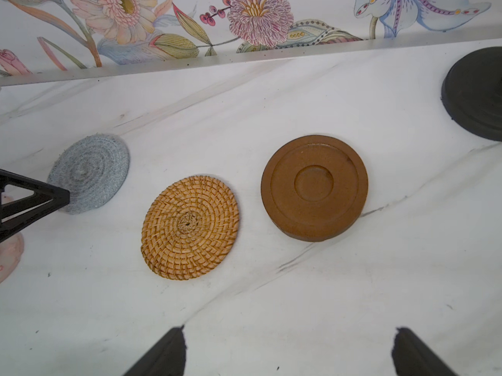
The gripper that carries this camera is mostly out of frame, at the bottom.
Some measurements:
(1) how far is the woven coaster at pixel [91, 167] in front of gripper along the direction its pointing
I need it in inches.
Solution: around 9.6 inches
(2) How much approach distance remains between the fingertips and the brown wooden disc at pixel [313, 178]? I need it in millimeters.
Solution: around 188 millimeters
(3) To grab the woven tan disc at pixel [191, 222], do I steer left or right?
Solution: left
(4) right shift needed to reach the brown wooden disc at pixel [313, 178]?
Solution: yes
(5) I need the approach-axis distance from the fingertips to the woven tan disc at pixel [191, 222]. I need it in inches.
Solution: around 6.6 inches
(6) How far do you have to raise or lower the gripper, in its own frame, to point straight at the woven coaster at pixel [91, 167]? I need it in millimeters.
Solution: down 23 millimeters
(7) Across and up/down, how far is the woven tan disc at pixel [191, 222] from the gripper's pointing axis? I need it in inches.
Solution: left 4.1 inches and down 2.0 inches
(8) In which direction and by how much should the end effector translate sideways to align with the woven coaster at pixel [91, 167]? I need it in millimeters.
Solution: left 252 millimeters
